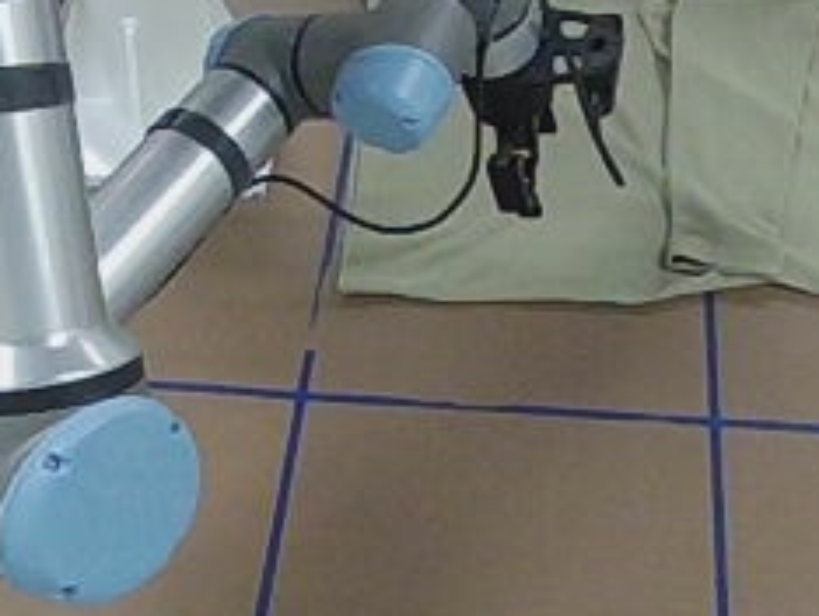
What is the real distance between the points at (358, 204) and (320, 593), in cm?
47.2
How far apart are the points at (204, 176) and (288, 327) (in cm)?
40.8
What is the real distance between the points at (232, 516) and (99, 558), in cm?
49.2
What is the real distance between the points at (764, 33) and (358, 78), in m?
0.849
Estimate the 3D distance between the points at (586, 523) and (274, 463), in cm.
29.4
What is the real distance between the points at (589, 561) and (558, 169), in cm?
49.8
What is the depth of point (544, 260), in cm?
135.0
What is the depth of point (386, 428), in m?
1.227
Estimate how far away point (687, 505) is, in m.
1.181
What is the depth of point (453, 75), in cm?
89.3
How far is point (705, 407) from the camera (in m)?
1.243
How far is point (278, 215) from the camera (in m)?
1.387
